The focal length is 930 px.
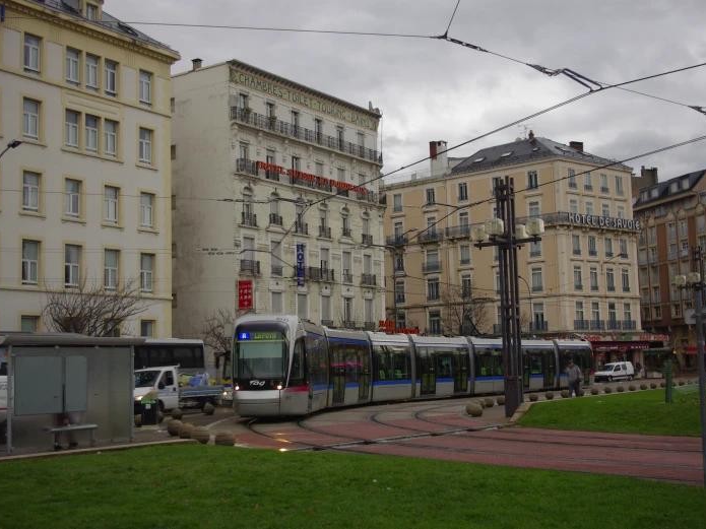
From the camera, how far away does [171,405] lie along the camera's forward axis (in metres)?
34.4

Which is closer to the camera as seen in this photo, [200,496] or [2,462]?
[200,496]

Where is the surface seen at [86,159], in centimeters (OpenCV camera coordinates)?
(-1312, -516, 4583)

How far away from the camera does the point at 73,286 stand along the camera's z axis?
44585mm

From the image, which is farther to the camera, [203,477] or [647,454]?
[647,454]

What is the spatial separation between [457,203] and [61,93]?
138 feet

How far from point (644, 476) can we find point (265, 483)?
5618mm

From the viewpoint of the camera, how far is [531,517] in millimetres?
9841

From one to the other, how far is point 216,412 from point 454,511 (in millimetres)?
25174

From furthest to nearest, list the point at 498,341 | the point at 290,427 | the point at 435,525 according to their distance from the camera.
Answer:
the point at 498,341 → the point at 290,427 → the point at 435,525

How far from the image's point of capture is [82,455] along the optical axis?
1484 cm

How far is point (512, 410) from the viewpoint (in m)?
26.2

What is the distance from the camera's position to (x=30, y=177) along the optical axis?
143 ft

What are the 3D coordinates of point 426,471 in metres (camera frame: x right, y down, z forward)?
(0.99, 2.81, 12.58)

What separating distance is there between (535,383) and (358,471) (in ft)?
118

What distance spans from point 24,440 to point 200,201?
41.5 meters

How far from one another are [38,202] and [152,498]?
35833mm

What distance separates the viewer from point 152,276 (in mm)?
48861

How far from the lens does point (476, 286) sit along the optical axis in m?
78.7

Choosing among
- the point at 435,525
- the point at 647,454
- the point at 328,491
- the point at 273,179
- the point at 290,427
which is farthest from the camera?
the point at 273,179

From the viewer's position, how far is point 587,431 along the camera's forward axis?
22538 millimetres

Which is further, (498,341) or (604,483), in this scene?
(498,341)

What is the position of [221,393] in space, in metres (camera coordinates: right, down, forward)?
(-5.44, 5.36, 38.60)
